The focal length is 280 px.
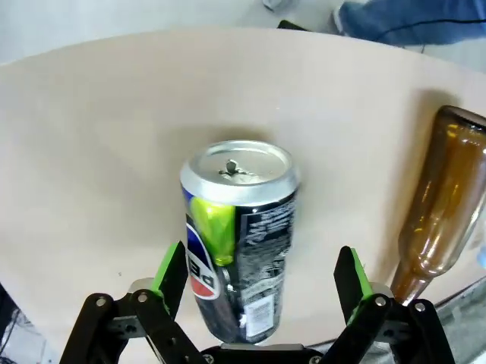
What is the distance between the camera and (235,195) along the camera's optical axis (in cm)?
10.2

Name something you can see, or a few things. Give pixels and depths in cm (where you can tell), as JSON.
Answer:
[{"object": "bench", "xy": [92, 136], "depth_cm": 12.4}, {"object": "dark blue can", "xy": [243, 228], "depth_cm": 10.7}, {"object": "brown glass bottle", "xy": [444, 205]}]

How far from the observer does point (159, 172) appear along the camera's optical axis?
140 millimetres

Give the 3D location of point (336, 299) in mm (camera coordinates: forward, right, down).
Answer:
(231, 87, 105)

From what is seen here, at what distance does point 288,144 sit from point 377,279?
0.173m

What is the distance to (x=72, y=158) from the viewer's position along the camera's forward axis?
0.417ft

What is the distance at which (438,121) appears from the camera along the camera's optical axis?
14.2 cm

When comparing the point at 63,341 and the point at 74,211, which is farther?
the point at 63,341

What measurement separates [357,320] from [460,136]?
11.8 centimetres

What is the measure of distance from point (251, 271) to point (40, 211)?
133 millimetres

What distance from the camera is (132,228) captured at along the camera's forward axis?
0.156 m

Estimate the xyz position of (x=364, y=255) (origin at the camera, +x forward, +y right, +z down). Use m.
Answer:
(0.204, 0.099, 0.057)

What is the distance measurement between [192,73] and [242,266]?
0.089 metres

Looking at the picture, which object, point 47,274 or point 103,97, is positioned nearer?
point 103,97

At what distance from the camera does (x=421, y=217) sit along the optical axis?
0.159 m

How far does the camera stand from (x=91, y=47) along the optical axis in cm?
10.2

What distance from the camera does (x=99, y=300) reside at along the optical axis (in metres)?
0.093

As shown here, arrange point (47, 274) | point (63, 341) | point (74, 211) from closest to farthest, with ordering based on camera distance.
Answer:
point (74, 211), point (47, 274), point (63, 341)
